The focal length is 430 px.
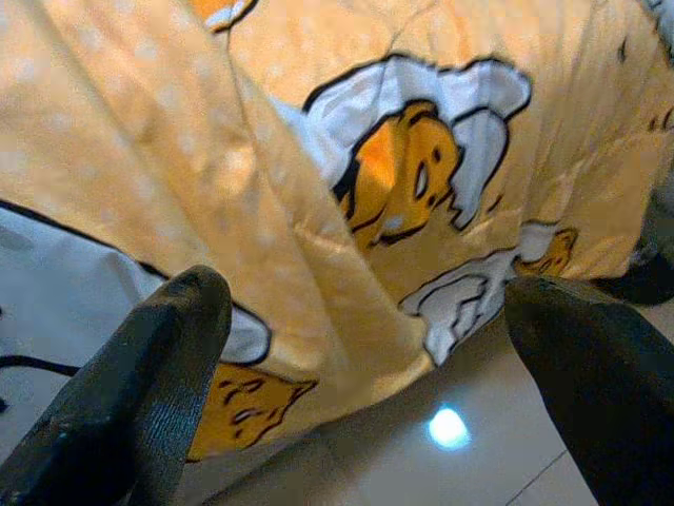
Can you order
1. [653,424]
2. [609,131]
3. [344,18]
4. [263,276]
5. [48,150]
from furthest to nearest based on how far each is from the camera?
[609,131] > [344,18] > [263,276] > [48,150] > [653,424]

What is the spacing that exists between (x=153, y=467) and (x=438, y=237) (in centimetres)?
36.3

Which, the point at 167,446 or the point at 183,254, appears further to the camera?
the point at 183,254

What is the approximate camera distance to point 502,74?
355 millimetres

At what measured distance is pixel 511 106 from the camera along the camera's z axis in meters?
0.367

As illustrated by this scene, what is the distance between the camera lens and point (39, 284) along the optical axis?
9.52 inches

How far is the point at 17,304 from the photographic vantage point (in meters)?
0.240

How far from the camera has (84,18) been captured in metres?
0.233

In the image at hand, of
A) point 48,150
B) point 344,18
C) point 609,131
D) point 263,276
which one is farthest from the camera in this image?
point 609,131

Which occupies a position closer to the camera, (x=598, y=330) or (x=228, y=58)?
(x=598, y=330)

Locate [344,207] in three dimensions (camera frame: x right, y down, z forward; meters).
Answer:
(0.006, -0.030, 0.298)

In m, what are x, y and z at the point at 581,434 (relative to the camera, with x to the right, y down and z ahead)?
(0.045, 0.033, 0.078)

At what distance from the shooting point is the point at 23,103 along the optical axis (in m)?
0.219

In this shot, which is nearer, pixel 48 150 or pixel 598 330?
pixel 598 330

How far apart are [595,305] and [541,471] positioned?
75.4cm

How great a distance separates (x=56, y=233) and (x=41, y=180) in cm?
2.9

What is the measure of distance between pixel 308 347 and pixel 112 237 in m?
0.146

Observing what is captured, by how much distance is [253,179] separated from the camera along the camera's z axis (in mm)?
255

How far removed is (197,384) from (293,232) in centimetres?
19.1

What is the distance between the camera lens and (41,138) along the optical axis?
22.4cm

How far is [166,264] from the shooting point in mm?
261

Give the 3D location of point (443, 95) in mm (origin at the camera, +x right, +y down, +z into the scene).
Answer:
(83, -121, 331)

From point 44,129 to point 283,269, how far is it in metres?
0.151
